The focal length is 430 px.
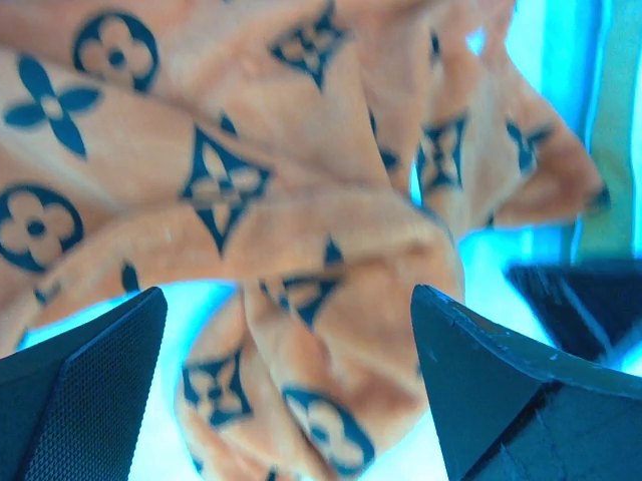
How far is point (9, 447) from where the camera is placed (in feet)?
0.205

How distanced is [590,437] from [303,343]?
212 mm

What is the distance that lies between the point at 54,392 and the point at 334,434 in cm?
21.8

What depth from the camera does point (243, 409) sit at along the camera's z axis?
0.906 ft

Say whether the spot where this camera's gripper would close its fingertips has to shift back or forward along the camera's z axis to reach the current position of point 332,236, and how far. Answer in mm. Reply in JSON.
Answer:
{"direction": "forward", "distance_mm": 113}

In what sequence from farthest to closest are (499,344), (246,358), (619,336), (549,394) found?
(246,358) > (619,336) > (499,344) > (549,394)

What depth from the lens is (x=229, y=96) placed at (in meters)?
0.290

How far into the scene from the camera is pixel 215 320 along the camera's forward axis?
284 millimetres

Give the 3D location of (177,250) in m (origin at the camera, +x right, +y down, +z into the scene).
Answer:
(-0.089, 0.006, 0.261)

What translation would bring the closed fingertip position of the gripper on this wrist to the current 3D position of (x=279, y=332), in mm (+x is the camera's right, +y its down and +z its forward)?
(-15, 38, 122)

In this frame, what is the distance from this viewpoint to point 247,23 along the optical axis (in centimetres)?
29.0

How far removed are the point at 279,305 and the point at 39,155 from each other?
17.7 centimetres

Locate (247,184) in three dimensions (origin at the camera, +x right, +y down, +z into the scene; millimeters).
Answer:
(-47, -35, 271)

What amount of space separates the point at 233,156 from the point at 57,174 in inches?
4.38

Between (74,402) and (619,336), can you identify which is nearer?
(74,402)

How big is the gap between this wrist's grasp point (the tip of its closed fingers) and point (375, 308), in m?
0.124

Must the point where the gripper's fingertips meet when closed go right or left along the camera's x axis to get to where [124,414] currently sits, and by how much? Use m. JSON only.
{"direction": "left", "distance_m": 0.039}

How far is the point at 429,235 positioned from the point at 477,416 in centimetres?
17.7

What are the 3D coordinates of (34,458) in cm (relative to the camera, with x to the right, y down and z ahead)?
(-4.8, 3.7, 6.9)

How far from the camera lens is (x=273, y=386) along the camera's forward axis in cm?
27.6

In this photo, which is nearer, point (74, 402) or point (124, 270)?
point (74, 402)

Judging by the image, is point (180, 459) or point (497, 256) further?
point (497, 256)

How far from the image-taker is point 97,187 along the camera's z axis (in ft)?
0.868

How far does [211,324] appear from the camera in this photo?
0.284 meters

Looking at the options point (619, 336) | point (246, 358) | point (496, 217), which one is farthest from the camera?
point (496, 217)

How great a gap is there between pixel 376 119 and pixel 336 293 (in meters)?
0.123

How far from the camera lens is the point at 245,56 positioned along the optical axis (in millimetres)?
291
